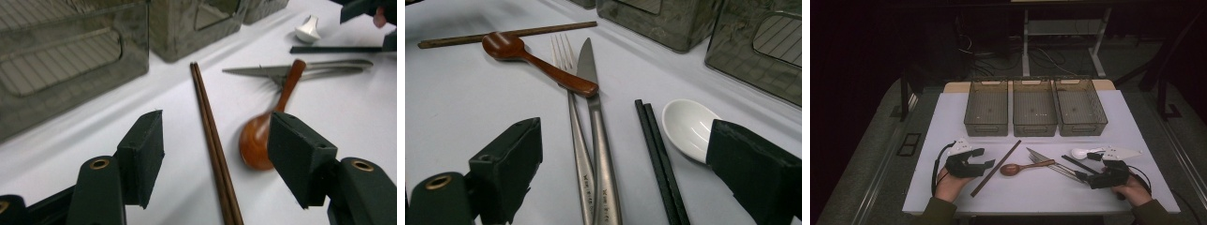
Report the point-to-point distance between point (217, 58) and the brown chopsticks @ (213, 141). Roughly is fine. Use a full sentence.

Taking depth into account, point (217, 58) and the brown chopsticks @ (213, 141) are 5 inches apart.

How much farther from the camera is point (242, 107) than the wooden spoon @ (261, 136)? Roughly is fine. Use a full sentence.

Relative to the wooden spoon @ (261, 136), point (242, 107) is further back by 2 inches.

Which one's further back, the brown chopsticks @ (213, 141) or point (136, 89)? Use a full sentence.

Of the brown chopsticks @ (213, 141) and point (136, 89), the one sitting further away is point (136, 89).

